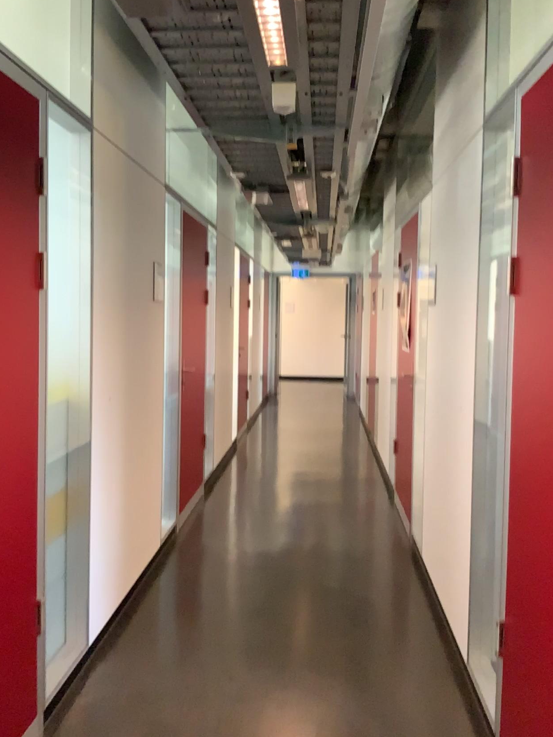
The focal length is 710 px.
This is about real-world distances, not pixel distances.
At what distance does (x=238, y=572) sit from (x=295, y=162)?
244 cm

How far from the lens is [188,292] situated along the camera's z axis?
15.5 feet

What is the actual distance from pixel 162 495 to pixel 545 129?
3147 millimetres

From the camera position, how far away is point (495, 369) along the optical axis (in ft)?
7.96

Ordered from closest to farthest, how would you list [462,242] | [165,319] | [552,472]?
[552,472], [462,242], [165,319]

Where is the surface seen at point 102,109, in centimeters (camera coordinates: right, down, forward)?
(-65, -96, 263)

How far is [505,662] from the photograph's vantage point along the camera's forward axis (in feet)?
7.14

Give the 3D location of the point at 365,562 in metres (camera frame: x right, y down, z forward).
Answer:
(0.54, 1.18, 4.38)

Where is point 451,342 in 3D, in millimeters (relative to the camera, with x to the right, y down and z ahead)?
(852, -126, 3475)

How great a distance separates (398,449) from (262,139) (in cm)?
219

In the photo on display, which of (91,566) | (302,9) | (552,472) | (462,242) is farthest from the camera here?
(462,242)

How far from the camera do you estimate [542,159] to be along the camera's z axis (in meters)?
1.91

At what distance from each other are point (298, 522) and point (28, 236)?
3.21 m

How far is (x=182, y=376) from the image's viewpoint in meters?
4.65

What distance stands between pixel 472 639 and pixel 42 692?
1.48 metres

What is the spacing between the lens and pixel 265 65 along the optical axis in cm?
245

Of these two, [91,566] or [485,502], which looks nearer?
[485,502]

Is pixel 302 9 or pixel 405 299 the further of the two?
pixel 405 299

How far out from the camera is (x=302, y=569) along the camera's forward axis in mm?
4223

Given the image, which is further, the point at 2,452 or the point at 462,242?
the point at 462,242

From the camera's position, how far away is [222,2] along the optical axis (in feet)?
6.51

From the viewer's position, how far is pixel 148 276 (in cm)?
387

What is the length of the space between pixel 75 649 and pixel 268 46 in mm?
2245
